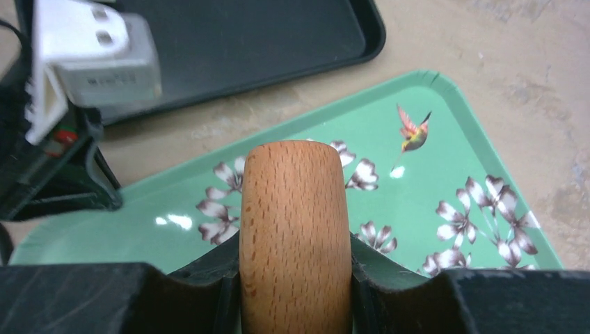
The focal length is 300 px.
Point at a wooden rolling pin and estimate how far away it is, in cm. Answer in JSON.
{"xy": [296, 267], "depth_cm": 8.2}
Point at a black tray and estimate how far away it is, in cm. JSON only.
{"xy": [236, 45], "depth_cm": 32.0}
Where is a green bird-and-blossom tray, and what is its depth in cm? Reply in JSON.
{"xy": [453, 220], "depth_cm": 30.7}
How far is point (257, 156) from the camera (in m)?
0.10
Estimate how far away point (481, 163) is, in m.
0.32
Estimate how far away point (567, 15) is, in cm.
39.1
